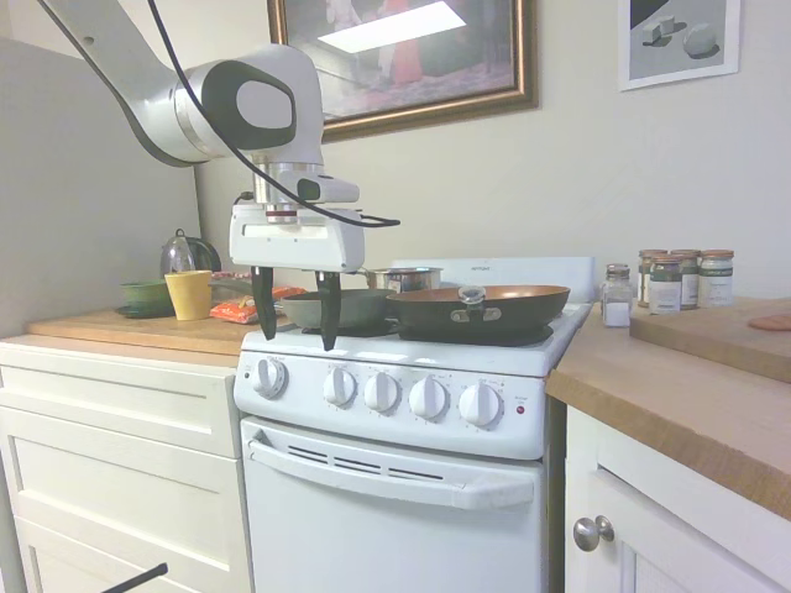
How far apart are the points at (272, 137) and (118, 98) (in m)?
0.175
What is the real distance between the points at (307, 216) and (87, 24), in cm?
27.3
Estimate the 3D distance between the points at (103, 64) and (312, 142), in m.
0.219
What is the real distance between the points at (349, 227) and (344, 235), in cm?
1.2
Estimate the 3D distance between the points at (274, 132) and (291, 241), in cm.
13.4
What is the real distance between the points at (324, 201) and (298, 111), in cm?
10.9
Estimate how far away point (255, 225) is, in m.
0.625
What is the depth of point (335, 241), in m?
0.558
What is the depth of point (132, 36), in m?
0.504
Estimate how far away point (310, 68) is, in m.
0.568
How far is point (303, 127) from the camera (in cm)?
56.1
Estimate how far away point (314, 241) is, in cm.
57.5
